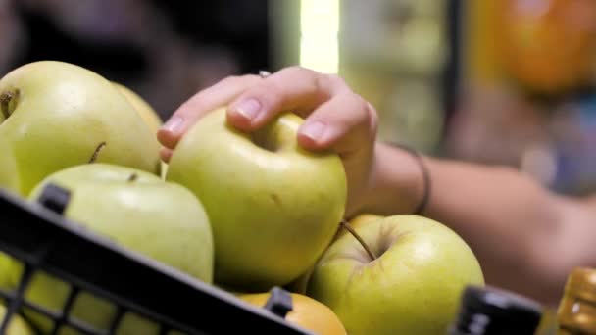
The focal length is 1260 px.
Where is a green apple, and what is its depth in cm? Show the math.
Location: (260, 198)
Endpoints: (205, 116), (309, 266)
Span in the image = √((309 - 205)² + (266 - 116)²) = 183 px
True span ≈ 7.2 cm
Distance = focal length · true span / span in the image = 1260 · 7.2 / 183 = 49.6 cm
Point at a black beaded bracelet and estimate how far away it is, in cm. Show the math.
Location: (424, 177)
Endpoints: (410, 147), (423, 212)
Span in the image = √((423 - 410)² + (212 - 147)²) = 66 px
True span ≈ 4.6 cm
Distance = focal length · true span / span in the image = 1260 · 4.6 / 66 = 87.8 cm
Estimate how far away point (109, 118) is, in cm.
51.9
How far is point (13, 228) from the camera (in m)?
0.392
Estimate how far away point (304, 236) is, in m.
0.499
